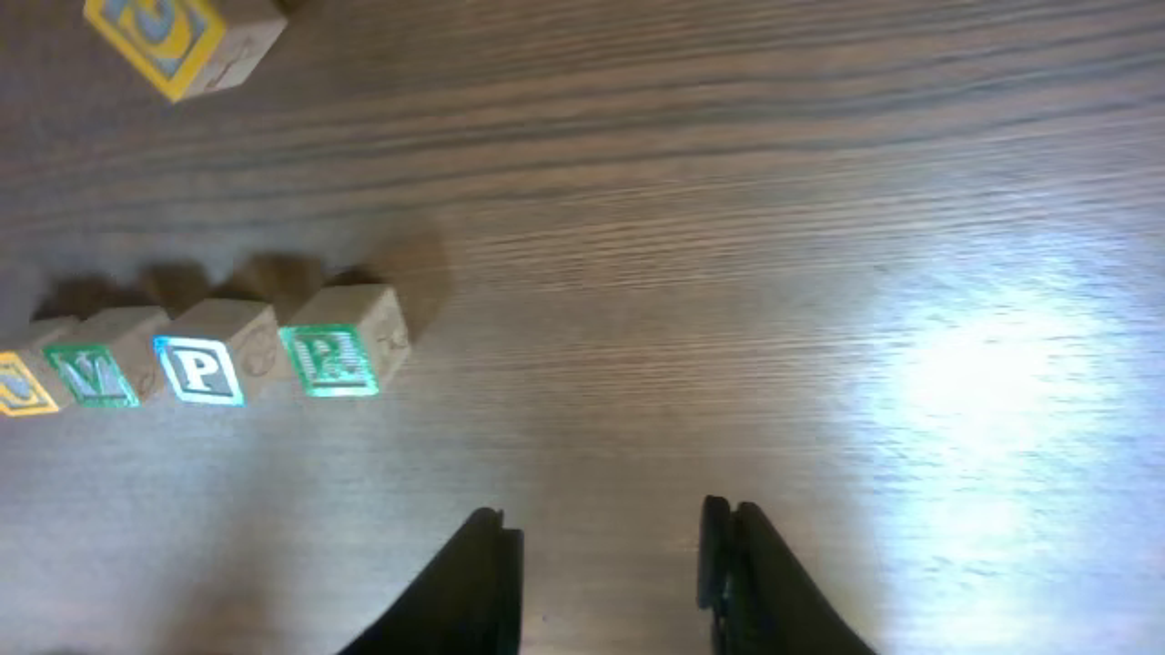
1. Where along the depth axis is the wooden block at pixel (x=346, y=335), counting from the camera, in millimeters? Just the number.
205
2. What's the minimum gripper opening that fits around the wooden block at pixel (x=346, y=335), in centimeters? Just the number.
4.3
